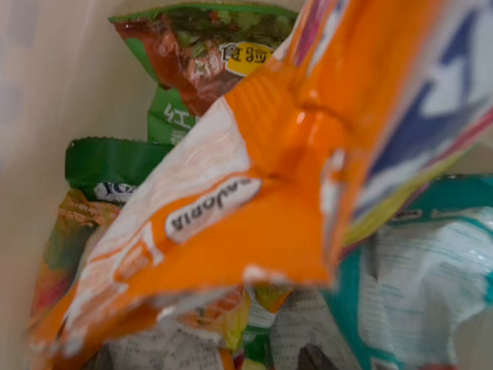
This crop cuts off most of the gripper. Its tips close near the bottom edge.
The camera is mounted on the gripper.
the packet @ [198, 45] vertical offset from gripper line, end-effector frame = 0.092 m up
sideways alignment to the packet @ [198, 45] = 0.005 m to the left
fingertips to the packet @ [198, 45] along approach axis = 0.078 m
